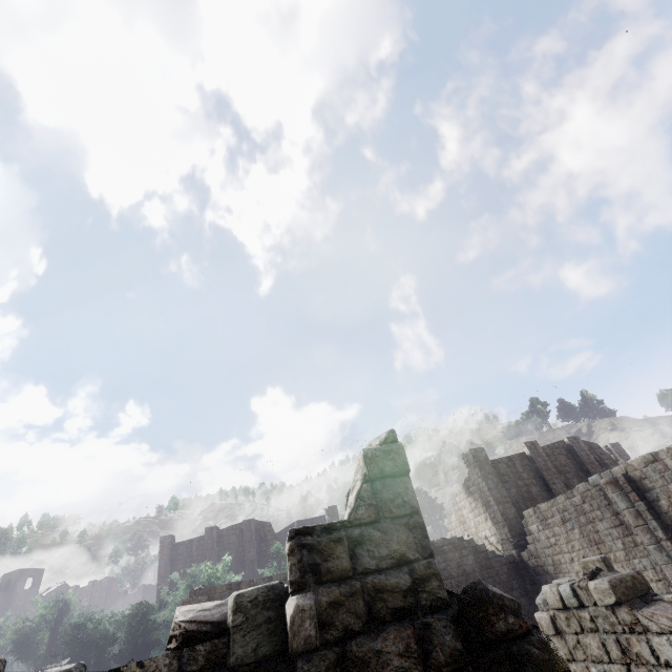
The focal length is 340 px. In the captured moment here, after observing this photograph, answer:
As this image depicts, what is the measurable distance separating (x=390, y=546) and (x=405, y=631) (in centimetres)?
57

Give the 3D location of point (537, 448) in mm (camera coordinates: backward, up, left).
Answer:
(-26562, -8923, -15896)

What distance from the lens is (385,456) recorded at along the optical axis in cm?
353

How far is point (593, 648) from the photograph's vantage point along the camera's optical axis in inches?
252

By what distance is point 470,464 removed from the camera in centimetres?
2539

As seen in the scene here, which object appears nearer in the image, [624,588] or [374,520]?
[374,520]

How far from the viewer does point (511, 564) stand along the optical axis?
21047mm

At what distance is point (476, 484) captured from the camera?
2494 cm

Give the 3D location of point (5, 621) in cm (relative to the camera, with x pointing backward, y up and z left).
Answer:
(-4944, -4194, 4859)

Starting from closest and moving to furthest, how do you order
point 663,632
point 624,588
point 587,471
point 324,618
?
point 324,618 → point 663,632 → point 624,588 → point 587,471

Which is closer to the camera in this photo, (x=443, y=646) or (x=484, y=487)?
(x=443, y=646)

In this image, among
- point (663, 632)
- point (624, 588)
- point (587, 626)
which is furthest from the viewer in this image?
point (587, 626)

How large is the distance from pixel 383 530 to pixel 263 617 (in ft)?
3.92

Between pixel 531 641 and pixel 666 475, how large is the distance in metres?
15.7

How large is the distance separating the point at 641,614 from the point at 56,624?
64158mm

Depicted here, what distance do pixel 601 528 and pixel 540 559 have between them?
537 centimetres

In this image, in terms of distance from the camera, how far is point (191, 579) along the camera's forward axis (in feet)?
93.8

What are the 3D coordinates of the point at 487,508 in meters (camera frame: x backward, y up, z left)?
(-23.91, -12.29, -10.80)

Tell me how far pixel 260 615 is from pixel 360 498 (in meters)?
1.21

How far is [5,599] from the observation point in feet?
260

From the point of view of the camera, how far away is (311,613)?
8.38 ft

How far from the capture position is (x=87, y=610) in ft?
154

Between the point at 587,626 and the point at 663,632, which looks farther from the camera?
the point at 587,626
